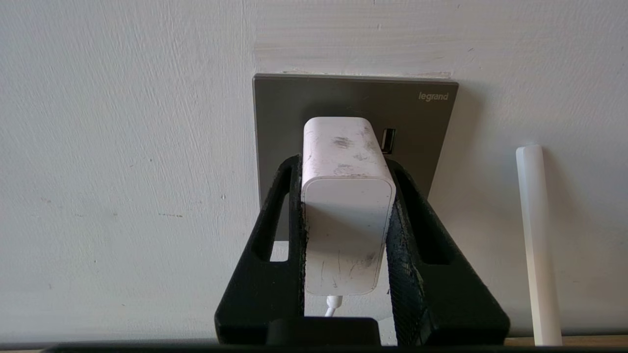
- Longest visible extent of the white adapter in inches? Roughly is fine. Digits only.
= 3
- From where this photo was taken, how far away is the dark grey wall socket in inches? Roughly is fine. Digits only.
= 5
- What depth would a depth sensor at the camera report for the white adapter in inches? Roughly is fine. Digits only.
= 4
